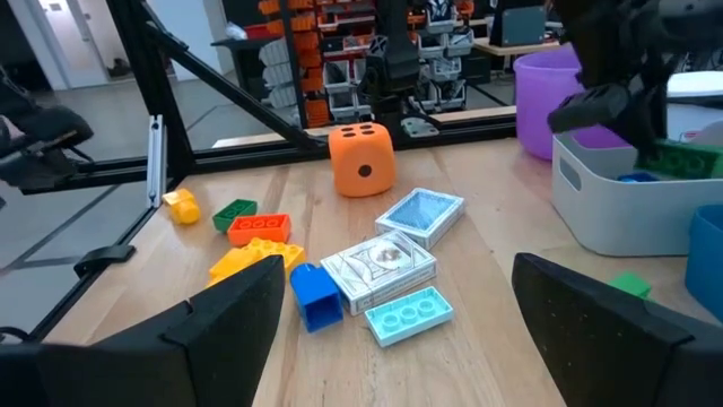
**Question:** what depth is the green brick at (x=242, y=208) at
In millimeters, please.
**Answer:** 452 mm

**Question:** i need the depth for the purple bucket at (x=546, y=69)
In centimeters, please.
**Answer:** 46.1 cm

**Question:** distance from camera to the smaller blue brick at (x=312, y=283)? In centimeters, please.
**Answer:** 30.4 cm

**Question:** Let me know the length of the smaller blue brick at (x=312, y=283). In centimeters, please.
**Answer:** 5.6 cm

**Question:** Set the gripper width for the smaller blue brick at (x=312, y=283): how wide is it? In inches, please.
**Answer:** 1.3 in

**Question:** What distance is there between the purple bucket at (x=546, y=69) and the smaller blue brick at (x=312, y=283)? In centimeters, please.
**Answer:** 39.5 cm

